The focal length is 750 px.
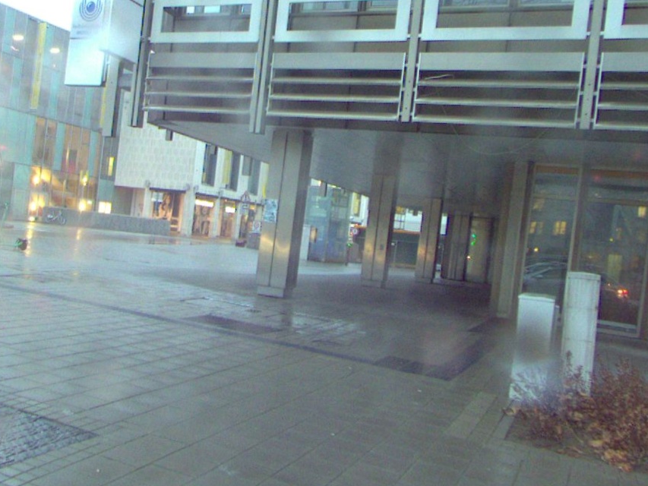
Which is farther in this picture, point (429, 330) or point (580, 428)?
point (429, 330)

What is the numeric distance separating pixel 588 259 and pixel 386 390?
910cm

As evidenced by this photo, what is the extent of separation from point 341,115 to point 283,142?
208 cm

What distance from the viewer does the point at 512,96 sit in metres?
12.7

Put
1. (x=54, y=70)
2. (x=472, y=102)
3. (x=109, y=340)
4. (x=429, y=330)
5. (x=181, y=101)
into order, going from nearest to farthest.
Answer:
(x=109, y=340)
(x=472, y=102)
(x=429, y=330)
(x=181, y=101)
(x=54, y=70)

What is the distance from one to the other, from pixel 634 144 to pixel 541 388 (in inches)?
269

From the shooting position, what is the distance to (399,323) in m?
12.8

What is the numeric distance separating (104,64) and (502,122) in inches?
341

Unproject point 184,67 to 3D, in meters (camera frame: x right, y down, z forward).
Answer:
(-2.53, -3.07, 13.34)

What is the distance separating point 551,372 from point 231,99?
7.74 metres

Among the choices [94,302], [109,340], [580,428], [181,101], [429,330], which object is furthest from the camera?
[181,101]

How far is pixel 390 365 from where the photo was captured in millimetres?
8871

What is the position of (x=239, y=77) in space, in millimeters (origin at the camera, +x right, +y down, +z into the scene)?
(-1612, -3037, 14158)

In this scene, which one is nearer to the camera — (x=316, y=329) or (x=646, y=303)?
(x=316, y=329)

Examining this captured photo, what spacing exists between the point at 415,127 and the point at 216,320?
16.3 ft

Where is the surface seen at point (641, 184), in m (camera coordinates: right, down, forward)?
(5.79, -1.06, 15.33)

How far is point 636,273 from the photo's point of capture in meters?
15.1

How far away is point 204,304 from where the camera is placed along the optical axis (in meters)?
12.2

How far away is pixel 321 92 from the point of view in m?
13.7

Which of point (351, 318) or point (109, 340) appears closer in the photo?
point (109, 340)

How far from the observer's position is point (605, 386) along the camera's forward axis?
7.12 metres

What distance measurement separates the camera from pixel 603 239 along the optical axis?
15.3m

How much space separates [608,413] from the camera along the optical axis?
7.10 meters
